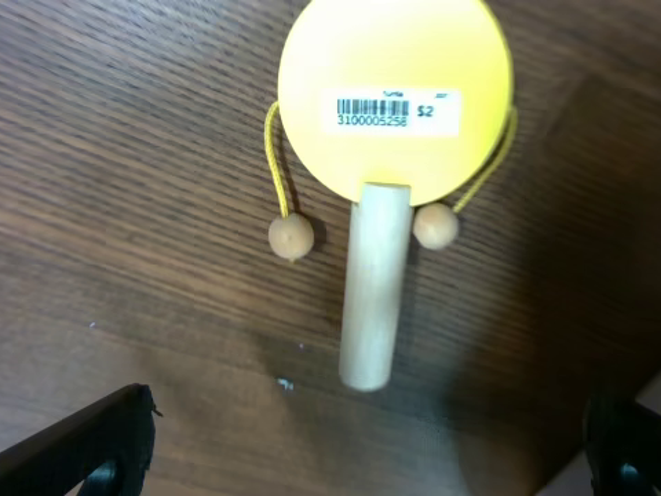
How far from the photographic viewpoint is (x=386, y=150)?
0.100m

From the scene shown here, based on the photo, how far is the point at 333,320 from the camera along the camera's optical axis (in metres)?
0.136

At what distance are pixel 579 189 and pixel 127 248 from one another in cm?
12.4

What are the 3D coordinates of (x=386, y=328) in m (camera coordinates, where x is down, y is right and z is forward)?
(0.021, 0.015, 0.117)

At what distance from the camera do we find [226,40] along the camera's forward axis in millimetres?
104

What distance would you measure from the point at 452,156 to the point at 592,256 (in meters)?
0.056

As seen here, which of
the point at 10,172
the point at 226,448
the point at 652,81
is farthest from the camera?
the point at 226,448

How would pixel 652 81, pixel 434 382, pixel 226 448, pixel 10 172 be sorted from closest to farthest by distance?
pixel 652 81, pixel 10 172, pixel 434 382, pixel 226 448

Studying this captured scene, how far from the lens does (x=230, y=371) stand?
0.148 m

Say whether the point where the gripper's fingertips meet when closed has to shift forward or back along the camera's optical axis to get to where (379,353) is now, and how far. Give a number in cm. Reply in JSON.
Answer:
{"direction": "forward", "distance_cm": 2.5}

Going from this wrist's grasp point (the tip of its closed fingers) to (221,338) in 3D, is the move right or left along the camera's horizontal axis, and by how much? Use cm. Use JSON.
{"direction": "left", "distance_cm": 4.2}

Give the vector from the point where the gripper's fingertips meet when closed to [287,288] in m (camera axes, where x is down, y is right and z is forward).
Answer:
(-0.022, -0.020, 0.038)

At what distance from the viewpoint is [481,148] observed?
0.323ft

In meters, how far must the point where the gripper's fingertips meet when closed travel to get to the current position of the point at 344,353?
0.029

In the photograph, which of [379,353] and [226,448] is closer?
[379,353]

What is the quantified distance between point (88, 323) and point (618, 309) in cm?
16.2

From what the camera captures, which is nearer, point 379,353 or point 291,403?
point 379,353

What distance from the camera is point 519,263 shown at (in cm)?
12.3

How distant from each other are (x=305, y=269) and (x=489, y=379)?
0.236 feet

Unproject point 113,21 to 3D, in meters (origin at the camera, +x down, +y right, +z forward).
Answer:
(-0.051, -0.048, 0.104)

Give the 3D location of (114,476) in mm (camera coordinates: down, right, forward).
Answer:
(43, -40, 87)

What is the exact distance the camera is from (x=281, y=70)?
0.316ft

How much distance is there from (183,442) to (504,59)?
0.524 ft

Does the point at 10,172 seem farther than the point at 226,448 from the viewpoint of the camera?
No

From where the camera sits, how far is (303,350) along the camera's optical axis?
143 mm

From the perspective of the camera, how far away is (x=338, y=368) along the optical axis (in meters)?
0.145

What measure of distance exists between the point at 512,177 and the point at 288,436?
11.6 cm
